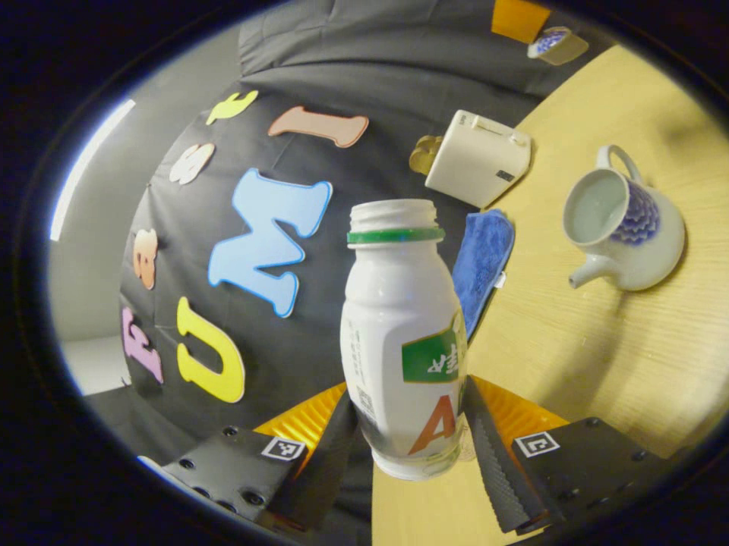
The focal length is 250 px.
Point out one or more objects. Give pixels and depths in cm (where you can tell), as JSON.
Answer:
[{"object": "open teapot", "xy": [621, 227]}, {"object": "bottle", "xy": [402, 334], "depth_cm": 8.2}]

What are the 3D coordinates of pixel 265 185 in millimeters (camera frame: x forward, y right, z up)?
(598, -284, 273)

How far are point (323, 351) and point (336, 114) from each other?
0.755 metres

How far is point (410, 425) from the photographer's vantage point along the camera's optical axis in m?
0.086

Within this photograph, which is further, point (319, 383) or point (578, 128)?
point (319, 383)

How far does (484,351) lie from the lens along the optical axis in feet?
1.018

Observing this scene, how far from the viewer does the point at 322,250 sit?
0.579m

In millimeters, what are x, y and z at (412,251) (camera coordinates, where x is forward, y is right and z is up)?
(86, 17, 9)

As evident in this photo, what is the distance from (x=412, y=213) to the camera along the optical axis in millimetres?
86

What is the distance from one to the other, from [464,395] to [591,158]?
0.328 m

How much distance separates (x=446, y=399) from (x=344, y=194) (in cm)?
56.8

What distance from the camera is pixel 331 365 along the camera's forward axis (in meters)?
0.583

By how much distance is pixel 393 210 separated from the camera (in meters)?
0.086

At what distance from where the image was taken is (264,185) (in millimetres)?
599

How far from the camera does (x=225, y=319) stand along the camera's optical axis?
62.3cm

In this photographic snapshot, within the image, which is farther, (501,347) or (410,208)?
(501,347)

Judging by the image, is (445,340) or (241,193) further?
(241,193)

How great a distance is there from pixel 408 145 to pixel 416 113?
0.128 meters
